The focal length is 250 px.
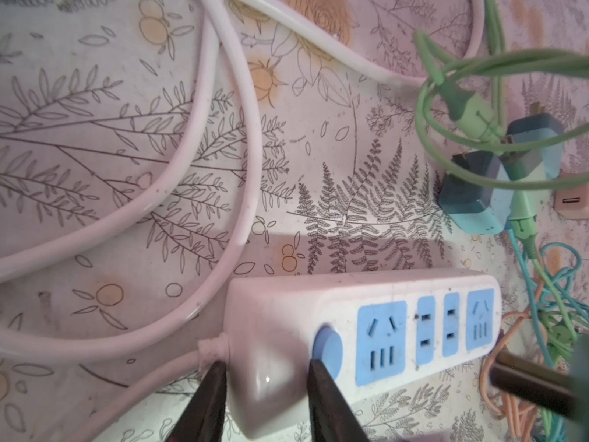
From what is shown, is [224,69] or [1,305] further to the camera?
[224,69]

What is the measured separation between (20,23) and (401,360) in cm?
18.8

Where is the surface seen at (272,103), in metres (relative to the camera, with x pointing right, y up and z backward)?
(-0.011, 0.052, -0.120)

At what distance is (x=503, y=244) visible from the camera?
9.46 inches

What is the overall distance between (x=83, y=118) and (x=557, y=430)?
1.406 feet

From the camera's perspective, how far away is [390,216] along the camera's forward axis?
162 mm

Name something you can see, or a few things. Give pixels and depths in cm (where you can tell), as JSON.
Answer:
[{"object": "looped green cable", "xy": [537, 62]}, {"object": "peach plug", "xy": [578, 199]}, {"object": "floral mat", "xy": [40, 115], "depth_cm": 7.4}, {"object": "blue button", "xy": [327, 350], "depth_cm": 8.8}, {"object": "white power strip", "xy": [270, 307], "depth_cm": 8.1}]

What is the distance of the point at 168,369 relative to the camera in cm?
9.2

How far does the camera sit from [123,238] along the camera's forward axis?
86mm

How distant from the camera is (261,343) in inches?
3.07

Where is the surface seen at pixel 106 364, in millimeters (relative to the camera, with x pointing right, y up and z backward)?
(-69, -49, -82)

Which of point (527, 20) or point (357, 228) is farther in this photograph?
point (527, 20)

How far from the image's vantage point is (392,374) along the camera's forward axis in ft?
0.38

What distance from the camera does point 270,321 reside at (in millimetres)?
80

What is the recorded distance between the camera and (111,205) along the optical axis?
0.08 metres

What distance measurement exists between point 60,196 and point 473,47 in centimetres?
27.5

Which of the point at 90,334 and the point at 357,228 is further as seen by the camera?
the point at 357,228

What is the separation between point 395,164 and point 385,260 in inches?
2.25
